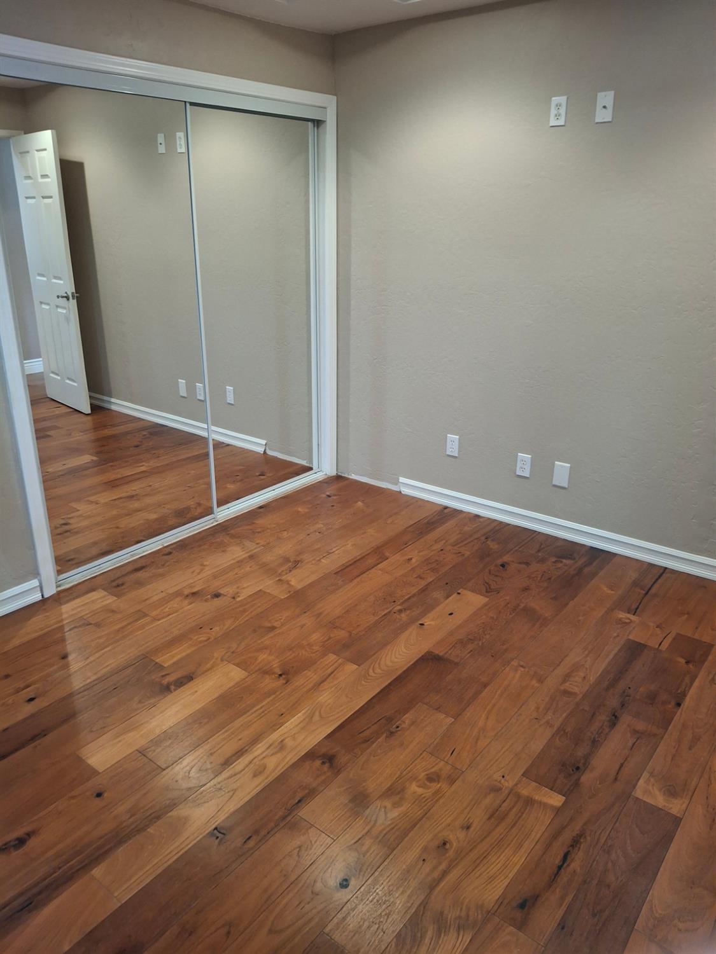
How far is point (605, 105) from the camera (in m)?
2.848
